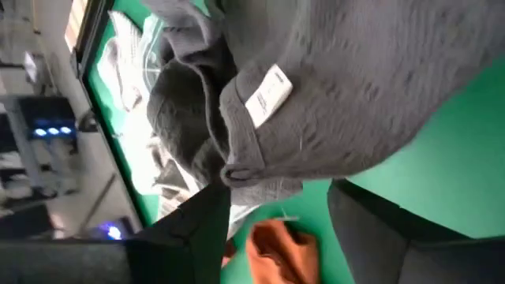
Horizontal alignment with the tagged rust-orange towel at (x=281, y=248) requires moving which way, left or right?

right

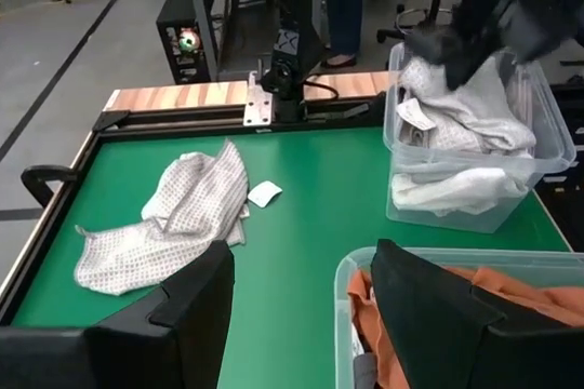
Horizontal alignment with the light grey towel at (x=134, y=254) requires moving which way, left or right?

left

